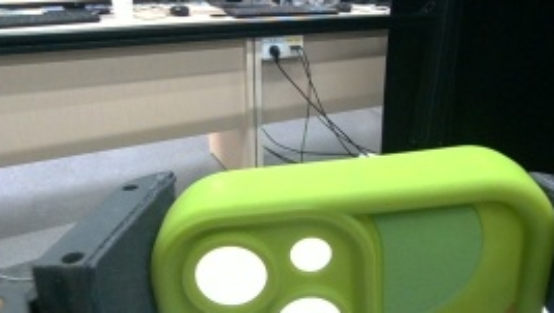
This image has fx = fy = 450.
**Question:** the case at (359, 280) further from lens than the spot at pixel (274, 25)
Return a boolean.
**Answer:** false

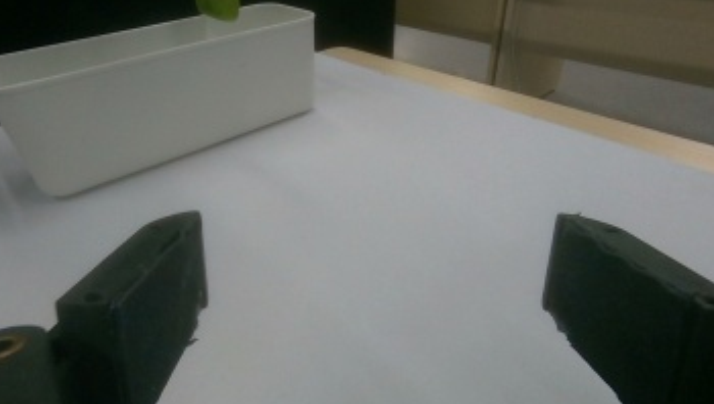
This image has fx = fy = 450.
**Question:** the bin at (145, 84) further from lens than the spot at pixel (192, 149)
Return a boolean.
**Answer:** false

